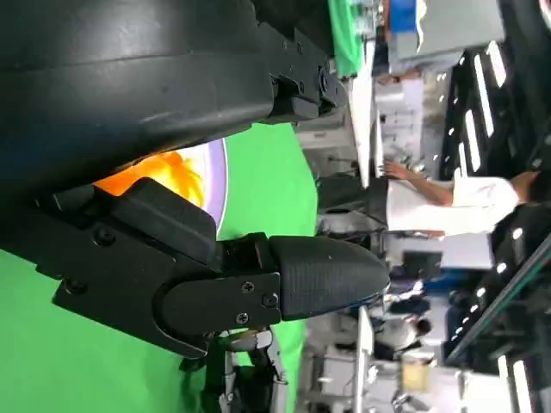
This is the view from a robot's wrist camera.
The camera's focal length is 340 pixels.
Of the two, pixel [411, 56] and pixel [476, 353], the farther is pixel [476, 353].
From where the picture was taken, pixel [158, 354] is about 29.5 centimeters away.
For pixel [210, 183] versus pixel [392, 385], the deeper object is pixel [392, 385].
